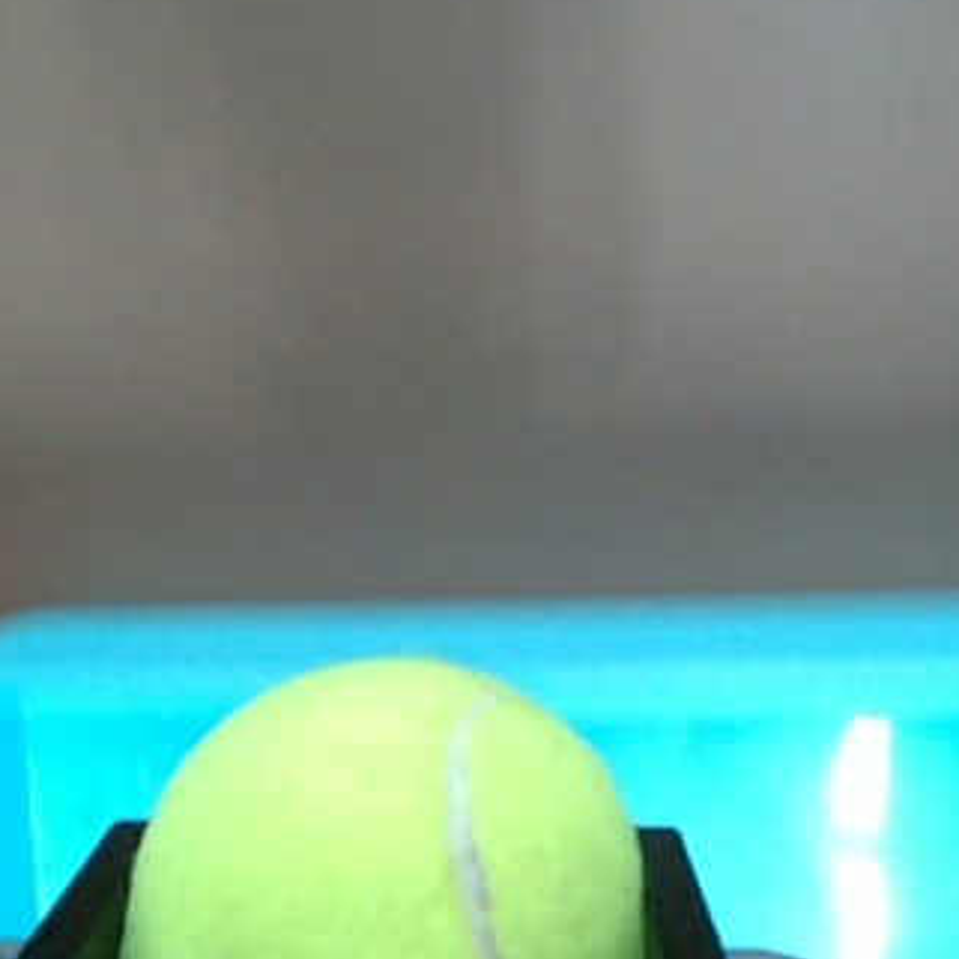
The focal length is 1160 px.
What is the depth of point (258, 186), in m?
0.311
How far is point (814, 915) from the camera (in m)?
0.307
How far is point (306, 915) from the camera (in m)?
0.120
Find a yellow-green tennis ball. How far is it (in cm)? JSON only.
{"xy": [383, 957], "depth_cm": 11.8}
